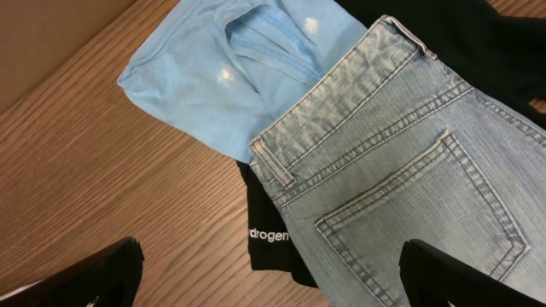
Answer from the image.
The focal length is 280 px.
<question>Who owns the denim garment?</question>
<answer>Can't tell from the photo</answer>
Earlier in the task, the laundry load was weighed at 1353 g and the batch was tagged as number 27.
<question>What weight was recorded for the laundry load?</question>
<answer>1353 g</answer>
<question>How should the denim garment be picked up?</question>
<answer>Pinch a fold of the thick waistband firmly and lift slowly so the cloth beneath isn't dragged along.</answer>
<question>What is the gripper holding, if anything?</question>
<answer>Nothing visible between its fingers</answer>
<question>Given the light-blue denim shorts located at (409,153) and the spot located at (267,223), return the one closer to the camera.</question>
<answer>The light-blue denim shorts.</answer>
